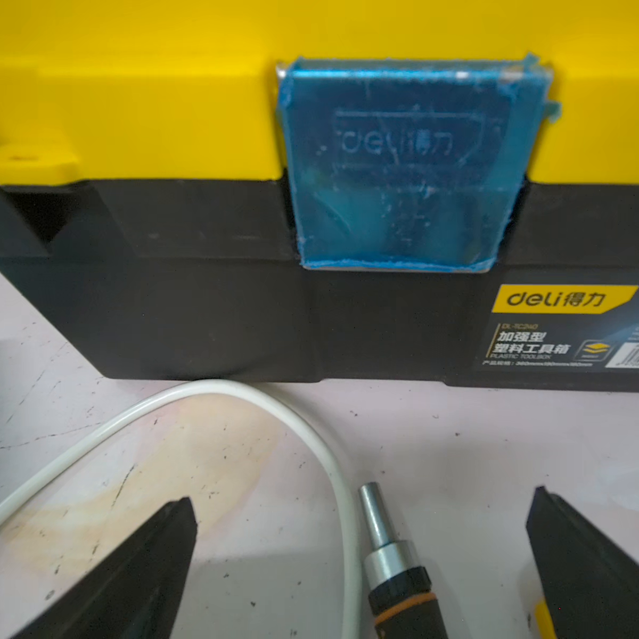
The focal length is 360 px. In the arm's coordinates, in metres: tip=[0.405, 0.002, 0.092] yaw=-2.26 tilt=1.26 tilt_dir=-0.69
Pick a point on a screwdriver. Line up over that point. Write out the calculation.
Screwdriver: pixel (402, 600)
Spot straight below the gripper: (358, 578)
Gap right in the image ≈ 0.016 m
Gap up in the image ≈ -0.007 m
Image right, in the arm's axes = (cos(yaw), sin(yaw)) = (cos(-2.26), sin(-2.26)) = (-0.636, -0.772)
Image up, in the arm's axes = (-sin(yaw), cos(yaw)) = (0.772, -0.636)
Move = gap right × image right + gap up × image up = 0.016 × (-0.636, -0.772) + (-0.007) × (0.772, -0.636) = (-0.016, -0.008) m
Goal = tip + move = (0.405, 0.002) + (-0.016, -0.008) = (0.389, -0.006) m
Length of the move = √((-0.016)² + (-0.008)²) = 0.018 m
Lined up already (within 0.02 m)? 0.018 < 0.02, so yes
